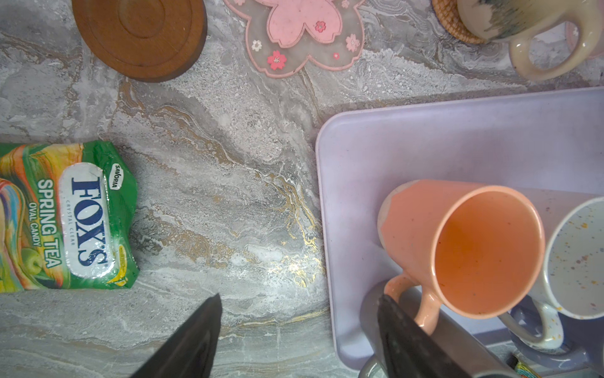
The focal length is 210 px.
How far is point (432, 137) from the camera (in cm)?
23.5
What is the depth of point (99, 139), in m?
0.204
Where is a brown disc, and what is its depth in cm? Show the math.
Position in the image: (145, 37)
Endpoints: (84, 40), (204, 40)
Span in pixels = 204 - 84 = 120 px
Real span ~ 10.2 cm
Depth = focal length * real span / span in pixels = 210 * 10.2 / 120 = 17.9 cm
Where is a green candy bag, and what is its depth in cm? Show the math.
Position in the image: (68, 186)
Endpoints: (67, 144), (69, 288)
Span in pixels = sqrt((69 - 67)**2 + (288 - 144)**2) = 144 px
Real span ~ 12.3 cm
Depth = focal length * real span / span in pixels = 210 * 12.3 / 144 = 17.9 cm
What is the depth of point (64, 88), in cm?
19.7
